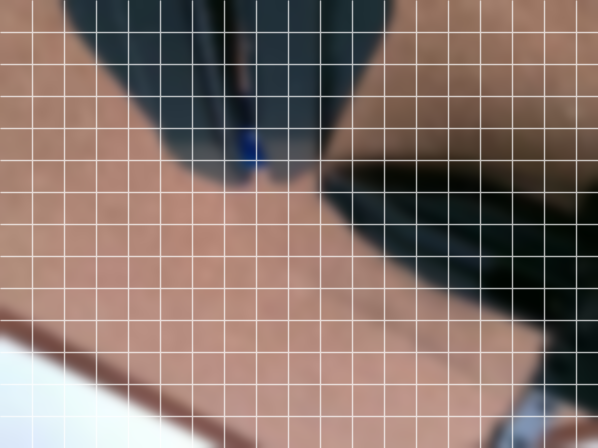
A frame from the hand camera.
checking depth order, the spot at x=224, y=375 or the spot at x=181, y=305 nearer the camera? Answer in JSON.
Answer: {"answer": "spot at x=181, y=305"}
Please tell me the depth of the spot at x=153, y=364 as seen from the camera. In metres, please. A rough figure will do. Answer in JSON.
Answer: {"answer_m": 0.30}
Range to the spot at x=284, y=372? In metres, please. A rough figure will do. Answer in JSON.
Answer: {"answer_m": 0.29}
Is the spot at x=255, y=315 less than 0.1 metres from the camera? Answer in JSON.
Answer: {"answer": false}
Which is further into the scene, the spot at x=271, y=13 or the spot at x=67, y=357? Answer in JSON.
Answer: {"answer": "spot at x=67, y=357"}
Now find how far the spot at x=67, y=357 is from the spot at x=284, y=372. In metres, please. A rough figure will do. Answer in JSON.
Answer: {"answer_m": 0.10}
